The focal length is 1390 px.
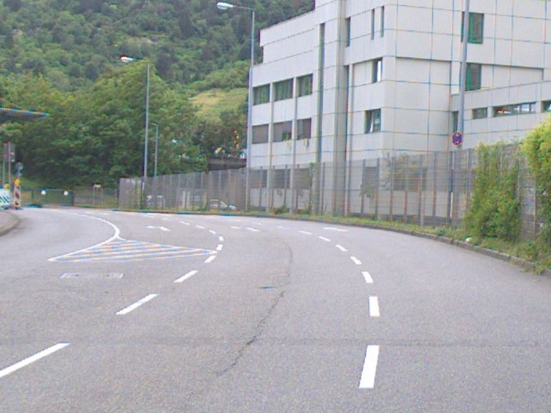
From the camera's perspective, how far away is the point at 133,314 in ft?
57.2

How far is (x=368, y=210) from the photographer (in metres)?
58.4

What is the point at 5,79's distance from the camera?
203 ft

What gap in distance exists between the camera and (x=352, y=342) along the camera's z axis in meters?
14.3

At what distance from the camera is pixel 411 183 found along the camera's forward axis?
5101 cm

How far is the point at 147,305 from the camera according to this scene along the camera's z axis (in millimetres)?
18651

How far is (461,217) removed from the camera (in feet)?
138
